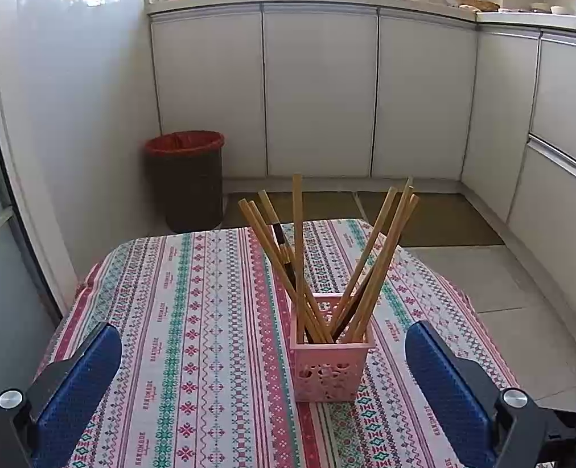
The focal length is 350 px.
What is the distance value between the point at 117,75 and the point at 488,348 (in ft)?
3.39

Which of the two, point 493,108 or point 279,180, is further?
point 279,180

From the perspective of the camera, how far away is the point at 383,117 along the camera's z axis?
1204 millimetres

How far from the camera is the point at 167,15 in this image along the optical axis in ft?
3.24

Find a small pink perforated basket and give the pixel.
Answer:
[330, 369]

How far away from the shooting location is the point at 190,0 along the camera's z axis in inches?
37.58

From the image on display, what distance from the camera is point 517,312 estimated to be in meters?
0.79

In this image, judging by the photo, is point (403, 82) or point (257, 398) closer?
point (257, 398)

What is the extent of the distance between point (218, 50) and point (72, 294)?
93.6cm

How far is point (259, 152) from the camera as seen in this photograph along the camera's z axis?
127.8 centimetres

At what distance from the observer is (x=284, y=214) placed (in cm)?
124.0

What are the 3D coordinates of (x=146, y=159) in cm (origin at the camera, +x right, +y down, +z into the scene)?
(-47.1, -24.9, 108.9)

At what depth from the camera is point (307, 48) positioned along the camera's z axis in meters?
1.07

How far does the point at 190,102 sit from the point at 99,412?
1.09 meters

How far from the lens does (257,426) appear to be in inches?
12.78

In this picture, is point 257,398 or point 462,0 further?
point 462,0

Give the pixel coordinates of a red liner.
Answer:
[188,141]

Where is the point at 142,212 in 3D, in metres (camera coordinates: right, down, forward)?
(-0.465, -0.070, 1.054)

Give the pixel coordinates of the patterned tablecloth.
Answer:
(197, 369)

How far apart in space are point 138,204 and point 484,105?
1251mm
